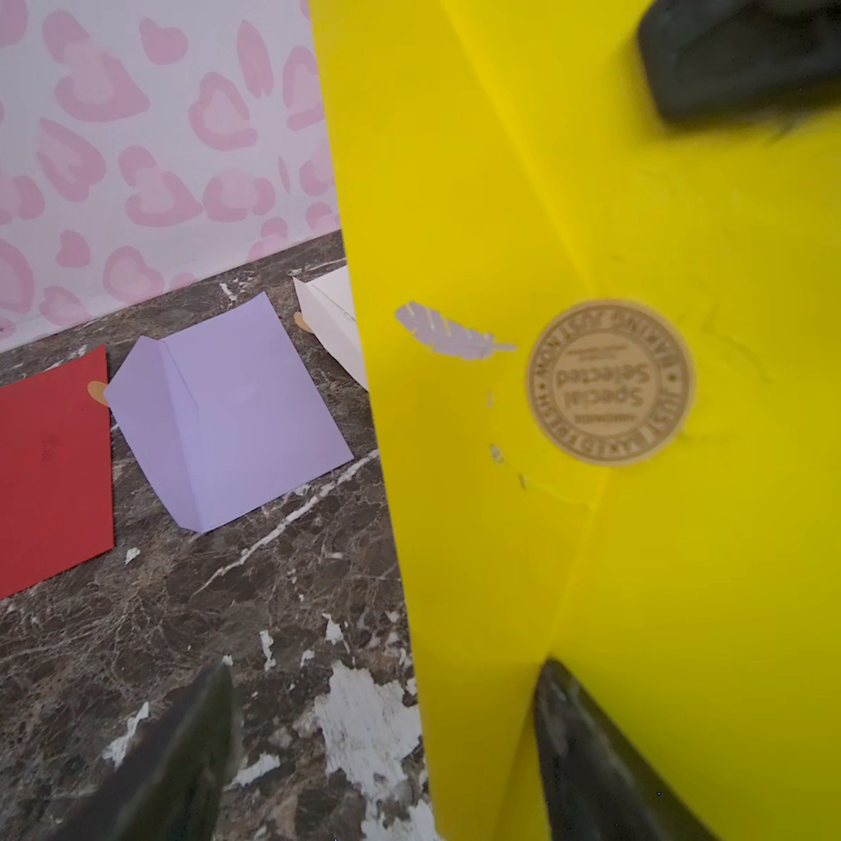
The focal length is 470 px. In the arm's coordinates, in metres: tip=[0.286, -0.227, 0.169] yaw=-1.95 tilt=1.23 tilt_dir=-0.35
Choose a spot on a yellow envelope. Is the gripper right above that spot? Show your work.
Yellow envelope: at (794, 591)
Going straight down, the gripper lands at: (410, 800)
Error right in the image ~ 0.062 m
Error up in the image ~ 0.000 m
Image right, in the arm's axes = (cos(yaw), sin(yaw)) = (cos(-1.95), sin(-1.95)) = (-0.370, -0.929)
Image up, in the arm's axes = (-sin(yaw), cos(yaw)) = (0.929, -0.370)
Move = error right * image right + error up * image up = 0.062 * (-0.370, -0.929) + 0.000 * (0.929, -0.370) = (-0.023, -0.058) m
Target = tip + move = (0.286, -0.227) + (-0.023, -0.058) = (0.263, -0.285) m
Distance to move = sqrt((-0.023)**2 + (-0.058)**2) = 0.062 m
Lined up (within 0.02 m)? 0.062 >= 0.02, so no
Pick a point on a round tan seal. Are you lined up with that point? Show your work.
Round tan seal: at (612, 369)
Going straight down, the gripper lands at: (410, 800)
Error right in the image ~ 0.042 m
Error up in the image ~ 0.029 m
Image right, in the arm's axes = (cos(yaw), sin(yaw)) = (cos(-1.95), sin(-1.95)) = (-0.370, -0.929)
Image up, in the arm's axes = (-sin(yaw), cos(yaw)) = (0.929, -0.370)
Move = error right * image right + error up * image up = 0.042 * (-0.370, -0.929) + 0.029 * (0.929, -0.370) = (0.011, -0.050) m
Target = tip + move = (0.286, -0.227) + (0.011, -0.050) = (0.297, -0.277) m
Distance to move = sqrt(0.011**2 + (-0.050)**2) = 0.051 m
Lined up (within 0.02 m)? 0.051 >= 0.02, so no
